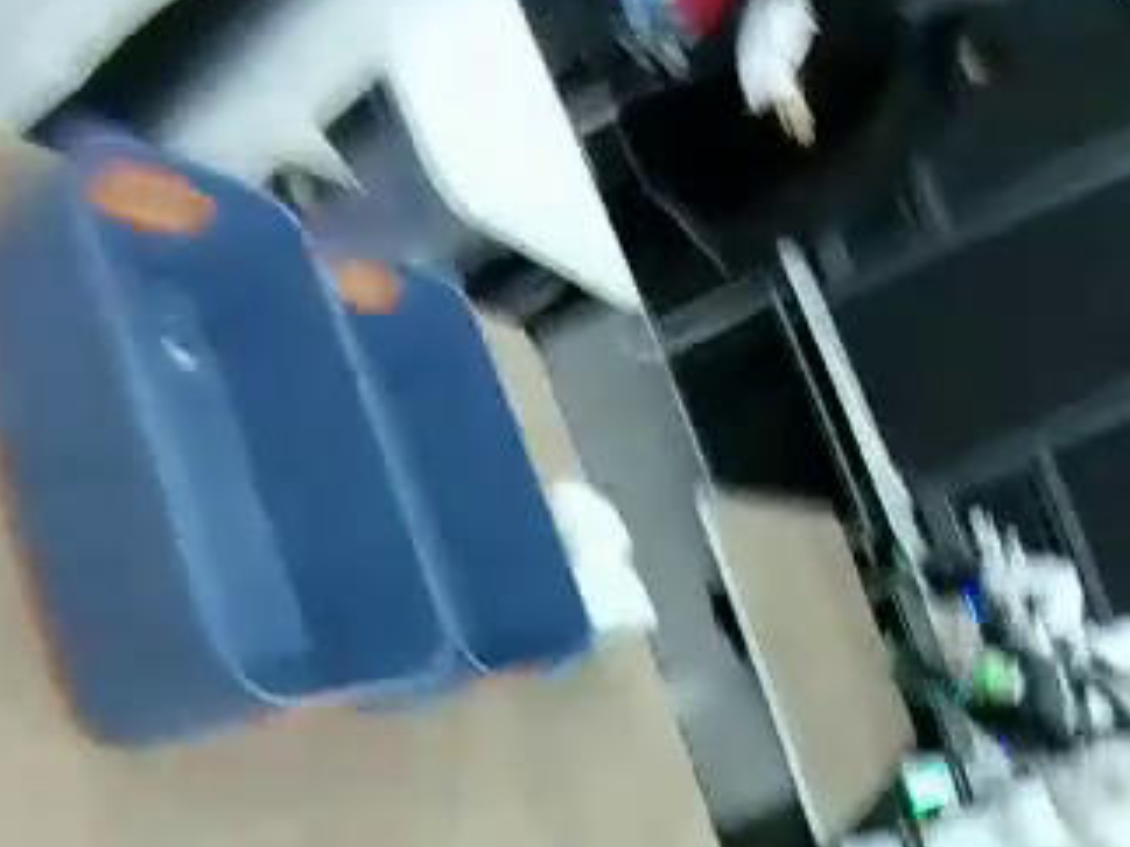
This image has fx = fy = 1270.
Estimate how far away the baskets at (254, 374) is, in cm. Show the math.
Real size ≈ 29.5 cm
Edge pixels: (202, 165), (336, 702)
Apparent size = sqrt((336 - 202)^2 + (702 - 165)^2) = 553 px
Distance from the camera = focal length * real size / apparent size = 1270 * 29.5 / 553 = 67.7 cm
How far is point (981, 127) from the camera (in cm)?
466.9
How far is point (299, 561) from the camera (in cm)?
69.4
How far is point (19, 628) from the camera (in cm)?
52.0
